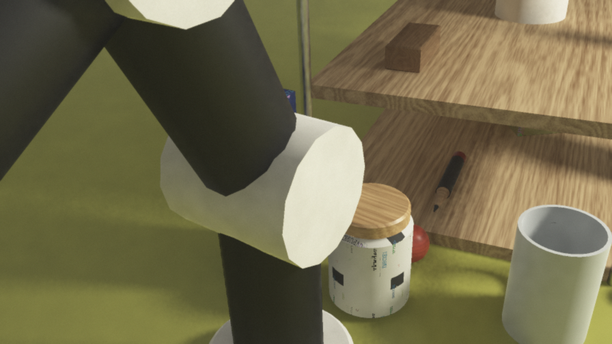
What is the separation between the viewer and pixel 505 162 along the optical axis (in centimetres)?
75.6

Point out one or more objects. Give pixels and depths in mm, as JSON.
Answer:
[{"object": "marker", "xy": [449, 178], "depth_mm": 697}, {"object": "mug", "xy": [554, 278], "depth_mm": 470}, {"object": "jar", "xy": [373, 255], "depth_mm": 508}, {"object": "block", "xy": [412, 47], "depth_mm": 613}]

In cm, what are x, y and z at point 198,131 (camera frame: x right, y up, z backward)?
(-5.5, 2.1, -30.9)

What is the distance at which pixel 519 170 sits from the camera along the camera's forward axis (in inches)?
29.10

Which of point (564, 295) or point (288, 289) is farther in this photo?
point (564, 295)

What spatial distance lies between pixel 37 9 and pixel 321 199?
20.5cm

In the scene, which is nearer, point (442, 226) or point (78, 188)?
point (442, 226)

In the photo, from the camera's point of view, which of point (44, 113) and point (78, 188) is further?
point (78, 188)

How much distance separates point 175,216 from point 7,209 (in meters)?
0.213

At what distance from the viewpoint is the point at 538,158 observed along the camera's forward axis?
0.763m

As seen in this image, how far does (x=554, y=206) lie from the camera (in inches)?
20.19

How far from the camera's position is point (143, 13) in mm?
217

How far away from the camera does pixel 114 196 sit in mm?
753

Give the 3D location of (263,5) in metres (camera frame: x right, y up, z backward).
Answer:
(-0.106, 0.413, -1.493)

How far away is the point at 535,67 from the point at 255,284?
1.306 feet

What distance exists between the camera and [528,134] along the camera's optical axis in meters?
0.814

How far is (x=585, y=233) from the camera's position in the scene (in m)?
0.509

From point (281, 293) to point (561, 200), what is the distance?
1.360 feet
